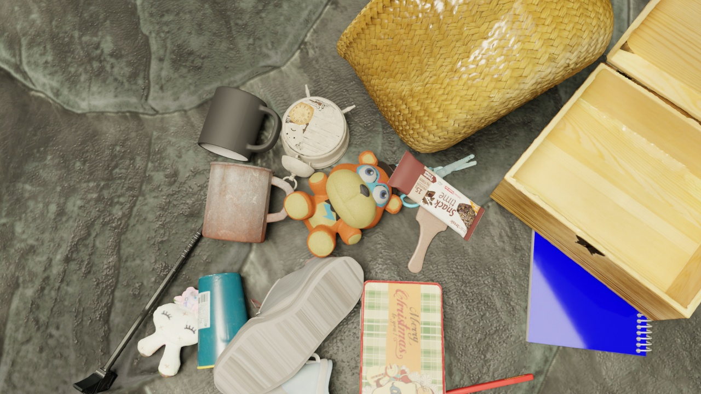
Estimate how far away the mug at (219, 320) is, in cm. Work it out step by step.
Endpoints: (213, 274), (213, 367)
True size ≈ 12.9 cm
Size in the image = 367 - 274 = 93 px
Focal length ≈ 500 px
Depth = focal length · true size / size in the image = 500 · 12.9 / 93 = 69.4 cm
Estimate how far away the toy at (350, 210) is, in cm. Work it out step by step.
Endpoints: (305, 226), (392, 170)
True size ≈ 14.6 cm
Size in the image = √((392 - 305)² + (226 - 170)²) = 103 px
Depth = focal length · true size / size in the image = 500 · 14.6 / 103 = 70.9 cm
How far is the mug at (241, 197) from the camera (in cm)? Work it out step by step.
Endpoints: (207, 191), (293, 191)
True size ≈ 12.2 cm
Size in the image = 293 - 207 = 86 px
Depth = focal length · true size / size in the image = 500 · 12.2 / 86 = 70.9 cm
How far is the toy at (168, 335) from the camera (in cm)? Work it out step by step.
Endpoints: (192, 286), (145, 357)
True size ≈ 12.0 cm
Size in the image = √((192 - 145)² + (357 - 286)²) = 85 px
Depth = focal length · true size / size in the image = 500 · 12.0 / 85 = 70.6 cm
